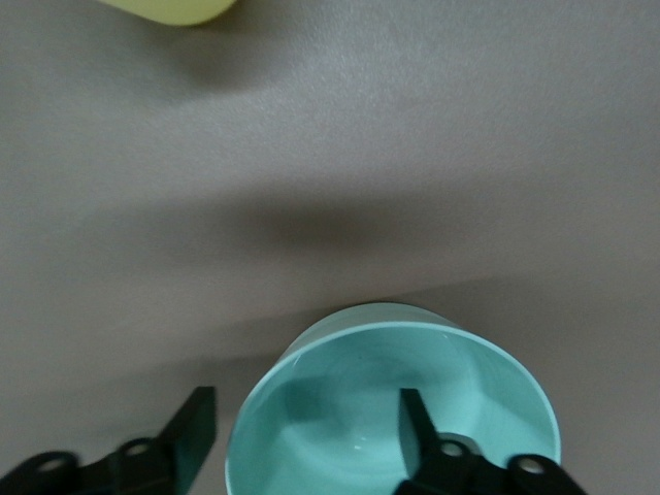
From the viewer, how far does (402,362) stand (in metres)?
0.180

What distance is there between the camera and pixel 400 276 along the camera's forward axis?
172mm

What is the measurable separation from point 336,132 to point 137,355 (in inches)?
5.20

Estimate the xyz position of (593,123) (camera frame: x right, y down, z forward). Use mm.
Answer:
(102, -50, 155)

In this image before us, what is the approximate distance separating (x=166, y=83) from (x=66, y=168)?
0.053 m

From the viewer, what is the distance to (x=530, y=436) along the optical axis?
0.484 ft

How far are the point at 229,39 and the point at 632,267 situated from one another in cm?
19.0

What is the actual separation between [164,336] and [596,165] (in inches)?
7.74

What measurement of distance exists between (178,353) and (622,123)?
0.208m

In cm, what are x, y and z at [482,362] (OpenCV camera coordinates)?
(6.2, 4.6, 16.7)

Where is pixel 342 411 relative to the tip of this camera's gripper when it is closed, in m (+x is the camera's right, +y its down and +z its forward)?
(0.015, 0.013, 0.023)

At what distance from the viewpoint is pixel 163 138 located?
154 mm

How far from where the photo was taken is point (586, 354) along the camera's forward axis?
18.4 centimetres

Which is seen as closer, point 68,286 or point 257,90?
point 257,90

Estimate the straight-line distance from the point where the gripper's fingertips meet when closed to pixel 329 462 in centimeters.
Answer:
4.3

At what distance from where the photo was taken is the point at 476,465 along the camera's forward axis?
10.6 cm

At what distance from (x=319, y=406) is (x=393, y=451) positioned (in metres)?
0.044

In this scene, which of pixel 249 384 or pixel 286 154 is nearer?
pixel 286 154

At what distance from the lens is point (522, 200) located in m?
0.164

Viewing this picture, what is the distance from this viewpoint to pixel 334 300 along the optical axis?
0.175 m

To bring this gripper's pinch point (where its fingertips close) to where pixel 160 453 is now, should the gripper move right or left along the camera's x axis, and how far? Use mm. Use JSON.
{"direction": "left", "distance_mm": 37}

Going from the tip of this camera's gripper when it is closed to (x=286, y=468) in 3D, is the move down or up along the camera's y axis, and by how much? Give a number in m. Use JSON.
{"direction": "down", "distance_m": 0.031}

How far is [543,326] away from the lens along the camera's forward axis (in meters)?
0.180

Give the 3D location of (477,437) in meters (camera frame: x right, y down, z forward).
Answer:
(0.064, 0.082, 0.175)
